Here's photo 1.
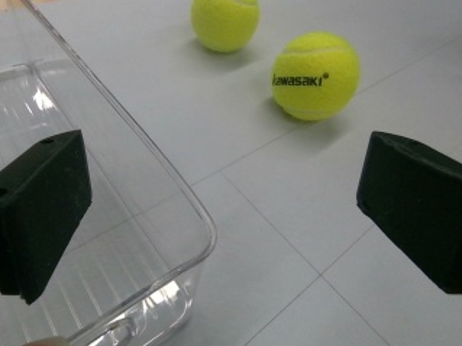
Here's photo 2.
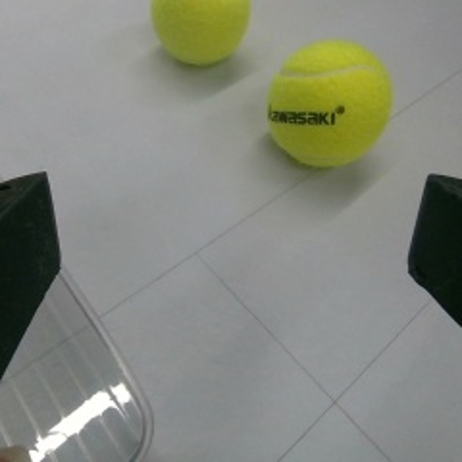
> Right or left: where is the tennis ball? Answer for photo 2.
Right.
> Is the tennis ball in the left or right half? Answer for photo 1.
Right.
